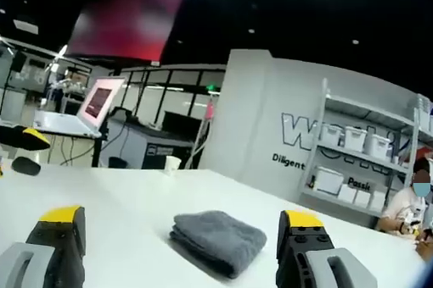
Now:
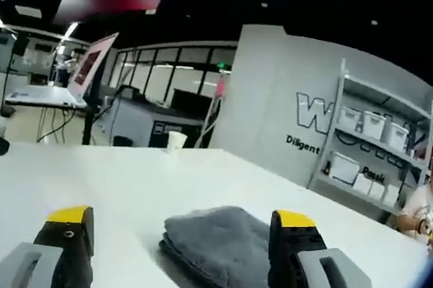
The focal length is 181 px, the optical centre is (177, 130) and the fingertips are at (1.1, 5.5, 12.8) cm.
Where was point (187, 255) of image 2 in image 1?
[190, 236]
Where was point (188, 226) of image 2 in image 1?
[189, 219]
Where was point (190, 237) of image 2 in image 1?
[191, 225]
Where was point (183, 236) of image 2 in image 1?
[187, 225]
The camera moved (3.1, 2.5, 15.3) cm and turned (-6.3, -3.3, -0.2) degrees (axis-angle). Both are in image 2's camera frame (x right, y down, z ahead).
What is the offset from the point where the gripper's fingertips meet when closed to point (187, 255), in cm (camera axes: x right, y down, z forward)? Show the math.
In image 1: (190, 236)
Lens distortion: noticeable, but triangulation still works here
With the camera's turn undone = (190, 236) rotated by (6.3, 3.3, 0.2) degrees = (199, 211)
Shift in y = 211 − 255 = -44 px
Pixels from centre = 211 − 130 = 81 px
Depth = (focal length × move down − pixels from centre × move ahead) ÷ shift = (181 × 2.5 − 81 × 15.3) ÷ (-44) = (452.5 − 1239.3) ÷ (-44) = -786.8 ÷ (-44) = 17.9 cm
Right of the camera ≈ 1.1 cm
Down from the camera ≈ 15.2 cm
From the fingertips = (right, down, depth) − fingertips = (1.1, 15.2, 17.9) − (1.1, 5.5, 12.8) = (0.0, 9.7, 5.1) cm
Between the fingers? no
